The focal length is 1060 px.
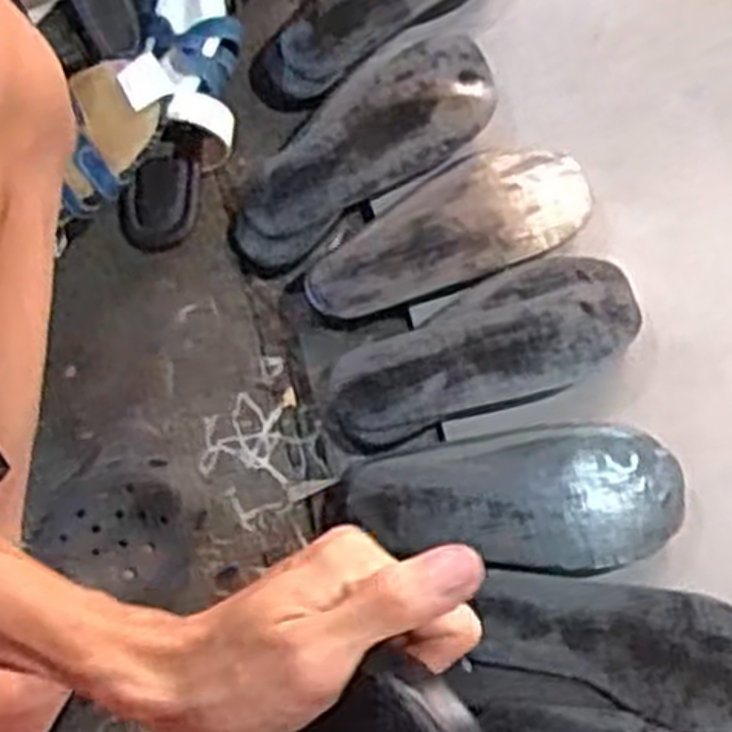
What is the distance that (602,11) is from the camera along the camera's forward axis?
94.9 cm

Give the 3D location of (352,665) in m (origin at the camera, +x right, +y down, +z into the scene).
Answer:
(-0.004, 0.101, 0.353)

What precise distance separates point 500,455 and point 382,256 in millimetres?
179

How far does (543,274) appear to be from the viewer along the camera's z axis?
81.9 centimetres

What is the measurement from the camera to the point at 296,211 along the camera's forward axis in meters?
0.855

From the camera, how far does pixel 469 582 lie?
35.8cm

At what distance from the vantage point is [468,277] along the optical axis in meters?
0.816

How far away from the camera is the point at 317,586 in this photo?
370 mm

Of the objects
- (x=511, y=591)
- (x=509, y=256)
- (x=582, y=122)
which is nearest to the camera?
(x=511, y=591)

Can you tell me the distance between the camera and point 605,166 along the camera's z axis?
2.949 ft

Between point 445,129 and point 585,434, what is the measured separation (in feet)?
0.889

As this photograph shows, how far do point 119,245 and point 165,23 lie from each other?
180mm

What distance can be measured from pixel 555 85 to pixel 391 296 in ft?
0.796

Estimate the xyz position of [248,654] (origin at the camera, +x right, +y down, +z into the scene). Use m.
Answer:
(-0.041, 0.100, 0.359)

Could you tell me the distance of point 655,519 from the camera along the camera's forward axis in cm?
77.1

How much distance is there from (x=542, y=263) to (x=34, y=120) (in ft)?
1.382

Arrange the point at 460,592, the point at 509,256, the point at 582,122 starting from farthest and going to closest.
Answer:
the point at 582,122 > the point at 509,256 > the point at 460,592

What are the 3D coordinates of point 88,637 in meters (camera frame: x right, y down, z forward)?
(-0.105, 0.102, 0.385)

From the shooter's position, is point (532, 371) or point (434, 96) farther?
point (434, 96)

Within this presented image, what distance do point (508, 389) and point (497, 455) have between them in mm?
50

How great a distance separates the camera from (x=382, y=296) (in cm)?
81.2

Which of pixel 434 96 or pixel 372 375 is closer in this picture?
pixel 372 375
